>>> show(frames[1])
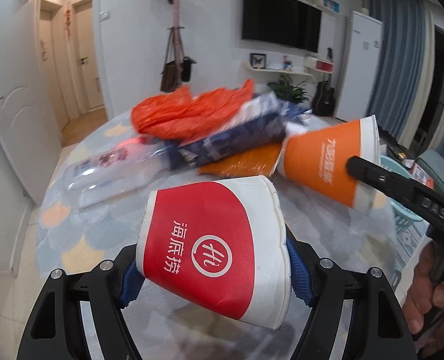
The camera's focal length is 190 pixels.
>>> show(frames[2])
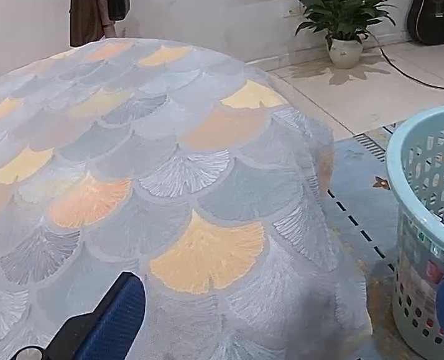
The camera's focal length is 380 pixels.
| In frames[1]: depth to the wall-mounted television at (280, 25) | 1392 mm |
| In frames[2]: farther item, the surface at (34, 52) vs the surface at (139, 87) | The surface at (34, 52) |
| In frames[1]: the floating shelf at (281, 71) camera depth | 1745 mm |
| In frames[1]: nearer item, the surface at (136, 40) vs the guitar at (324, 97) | The surface at (136, 40) |
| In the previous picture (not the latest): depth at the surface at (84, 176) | 180 mm |
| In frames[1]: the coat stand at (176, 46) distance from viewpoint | 1147 mm |
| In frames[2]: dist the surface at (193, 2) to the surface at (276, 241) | 1817 mm |
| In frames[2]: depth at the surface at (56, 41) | 1630 mm |
